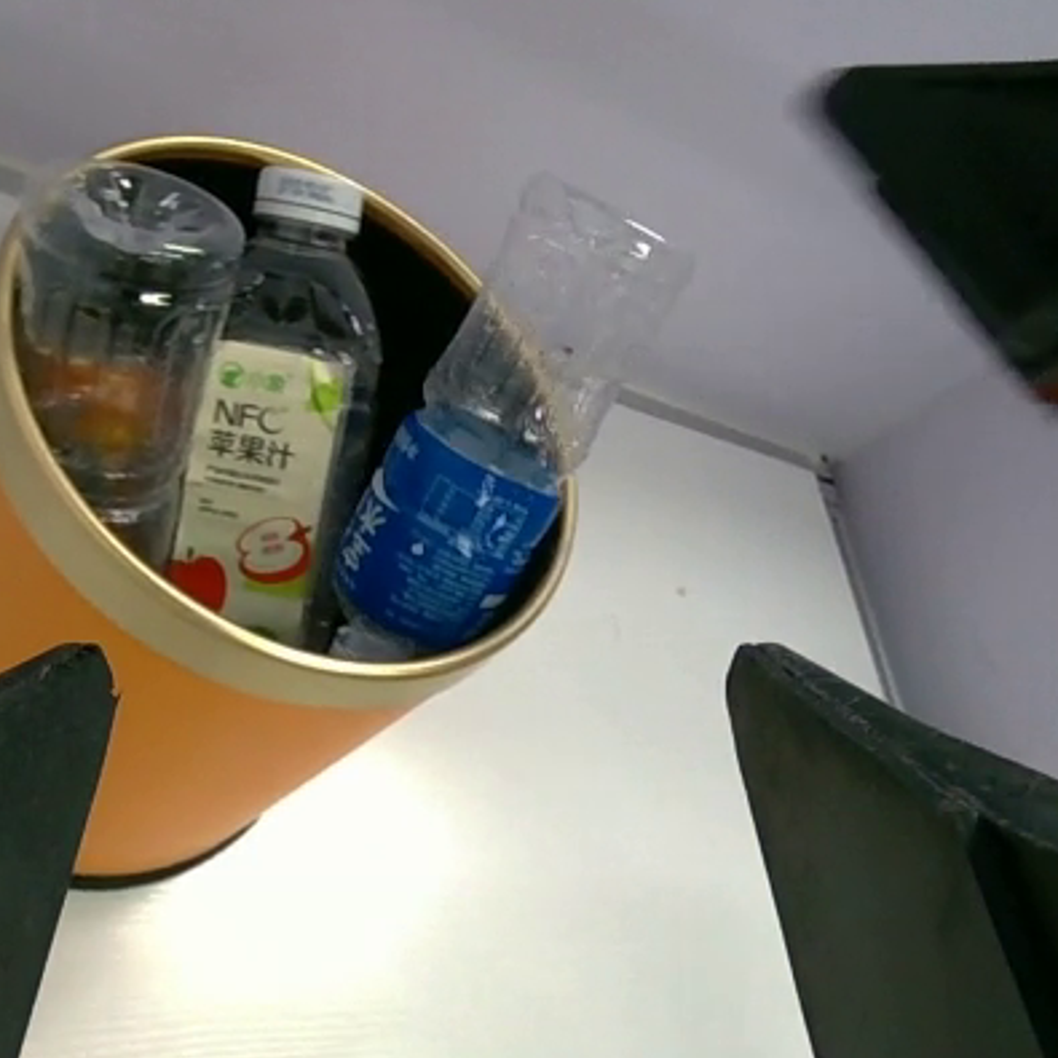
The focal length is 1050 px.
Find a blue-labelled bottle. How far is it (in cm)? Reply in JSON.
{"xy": [454, 518], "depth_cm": 36.7}
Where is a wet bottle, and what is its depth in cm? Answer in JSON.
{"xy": [279, 445], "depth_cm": 38.0}
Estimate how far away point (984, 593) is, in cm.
95.1
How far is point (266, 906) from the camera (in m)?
0.537
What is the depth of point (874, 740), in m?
0.103
